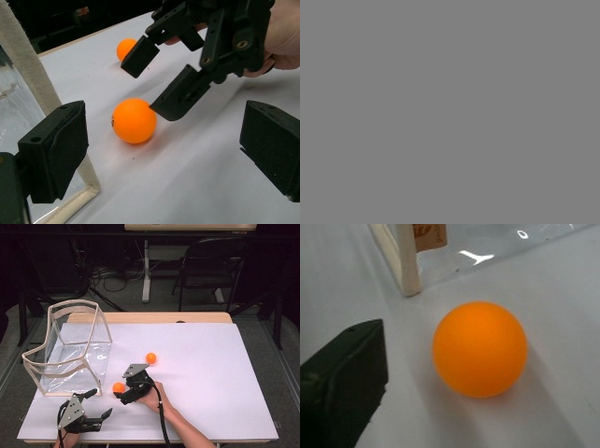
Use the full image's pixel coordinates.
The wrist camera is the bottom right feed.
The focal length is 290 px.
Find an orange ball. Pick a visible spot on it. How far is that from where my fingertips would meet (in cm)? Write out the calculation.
Where the fingertips would meet: pixel (503, 333), depth ≈ 11.2 cm
Orange ball: pixel (478, 350), depth ≈ 10.6 cm
Forward = object depth - fingertip depth = 10.6 - 11.2 = -0.6 cm
Right of the fingertips ≈ -0.9 cm
Down from the fingertips ≈ 0.6 cm
Straight-line distance = sqrt(forward^2 + right^2 + down^2) = sqrt((-0.6)^2 + (-0.9)^2 + 0.6^2) = 1.2 cm
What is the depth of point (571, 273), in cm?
17.4
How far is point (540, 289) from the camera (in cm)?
16.7
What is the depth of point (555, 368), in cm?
13.9
